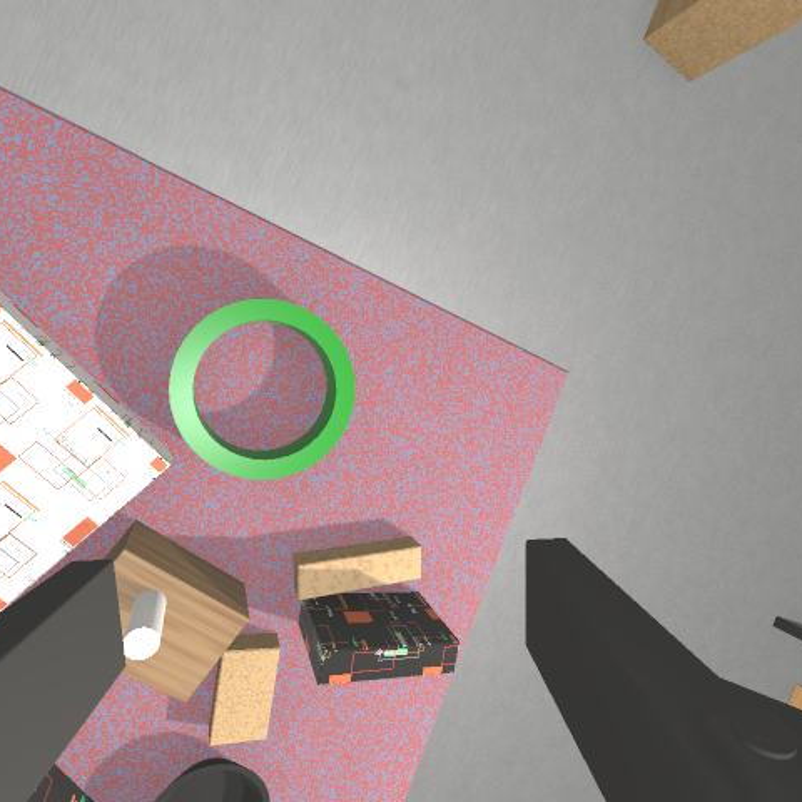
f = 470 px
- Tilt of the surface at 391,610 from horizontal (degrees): 90 deg
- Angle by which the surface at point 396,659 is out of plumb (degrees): 90 deg
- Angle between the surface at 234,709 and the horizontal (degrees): 0 deg
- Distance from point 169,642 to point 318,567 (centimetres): 8.5 centimetres
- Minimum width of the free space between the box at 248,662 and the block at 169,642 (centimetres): 0.9 centimetres
